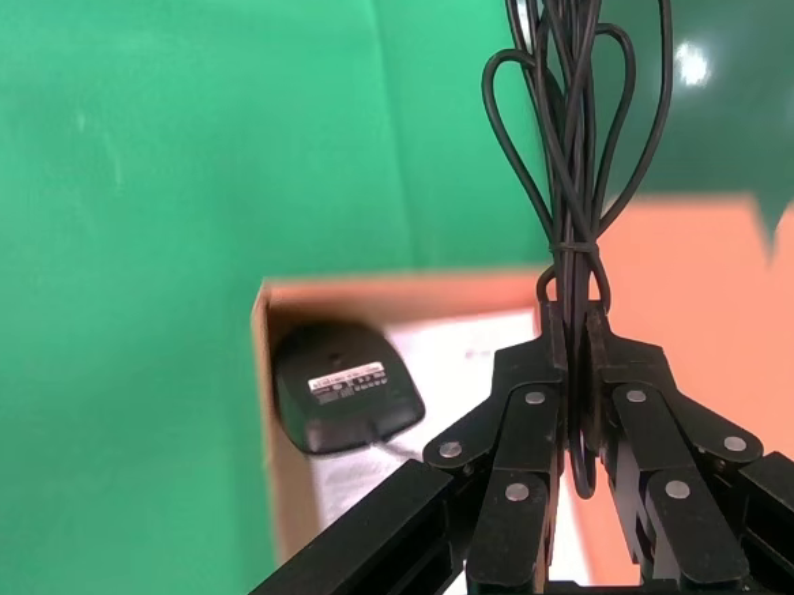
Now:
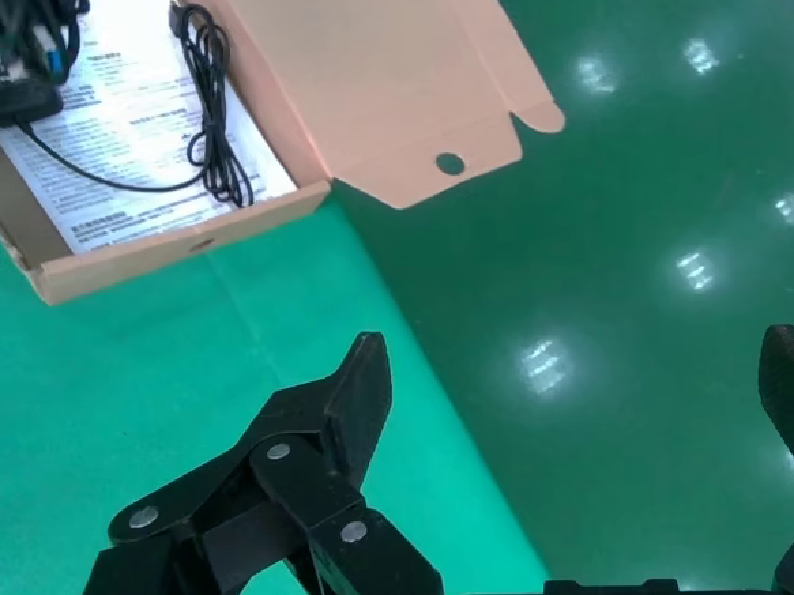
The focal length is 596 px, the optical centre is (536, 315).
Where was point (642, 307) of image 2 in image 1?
out of view
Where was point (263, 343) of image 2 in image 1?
out of view
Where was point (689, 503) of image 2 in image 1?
out of view
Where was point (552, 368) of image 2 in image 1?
out of view
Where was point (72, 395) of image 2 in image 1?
out of view
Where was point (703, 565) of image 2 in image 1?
out of view
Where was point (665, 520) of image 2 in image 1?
out of view
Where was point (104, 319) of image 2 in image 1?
out of view
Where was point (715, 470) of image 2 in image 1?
out of view
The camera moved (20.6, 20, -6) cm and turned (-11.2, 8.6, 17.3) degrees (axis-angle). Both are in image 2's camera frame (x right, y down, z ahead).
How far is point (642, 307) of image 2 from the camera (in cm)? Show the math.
Same point in image 1: out of view, so can't triangulate
Estimated depth ≈ 59.8 cm
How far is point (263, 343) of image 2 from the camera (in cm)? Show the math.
Same point in image 1: out of view, so can't triangulate
Estimated depth ≈ 41.2 cm
